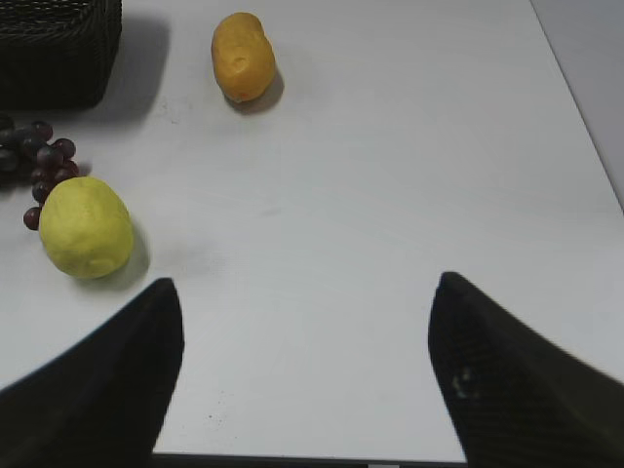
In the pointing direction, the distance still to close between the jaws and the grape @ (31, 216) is 0.26 meters.
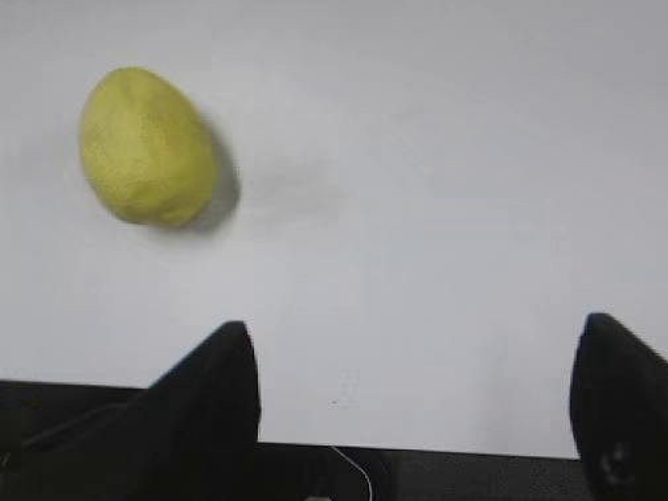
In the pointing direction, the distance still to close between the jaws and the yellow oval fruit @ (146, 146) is 0.21 meters.
